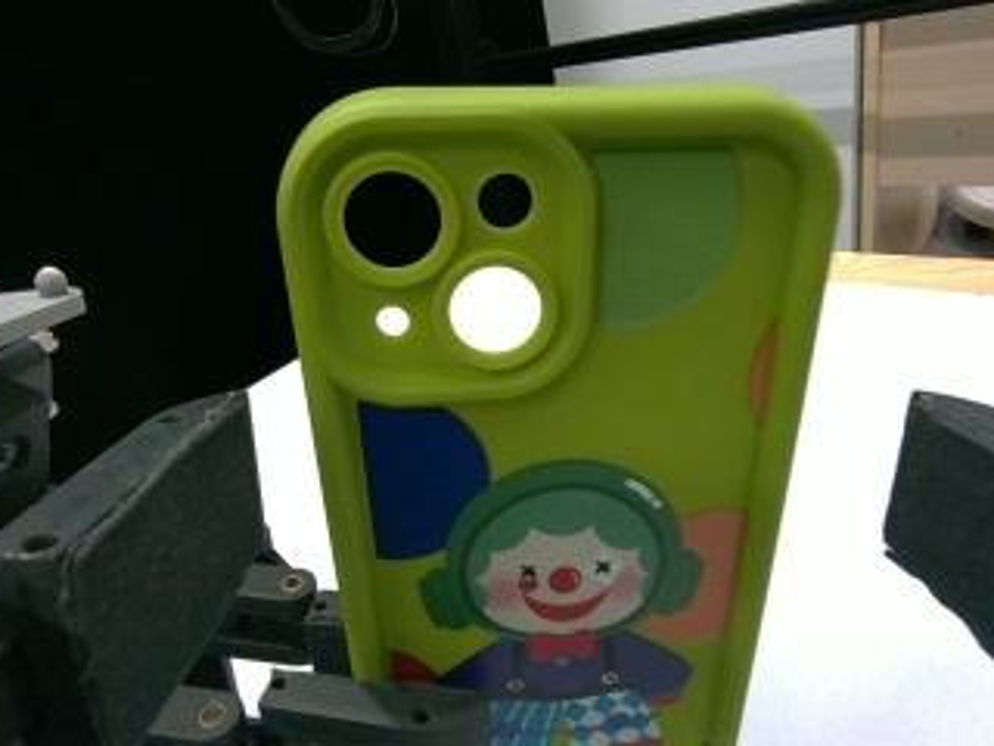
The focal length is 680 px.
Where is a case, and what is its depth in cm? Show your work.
Location: (560, 467)
Opposite edges: (312, 414), (799, 414)
Apparent span = 799 - 312 = 487 px
True span ~ 6.3 cm
Depth = focal length * true span / apparent span = 680 * 6.3 / 487 = 8.8 cm
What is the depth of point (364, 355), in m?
0.083
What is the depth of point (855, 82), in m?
1.282
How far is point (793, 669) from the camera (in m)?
0.216
